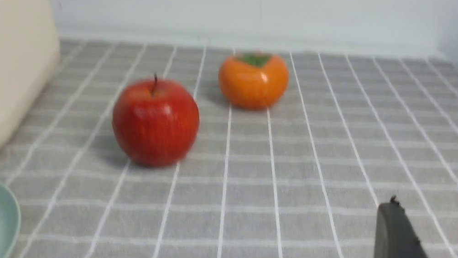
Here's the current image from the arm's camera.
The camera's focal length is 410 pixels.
required jaw opening for the red apple at pixel (156, 115): 0.08m.
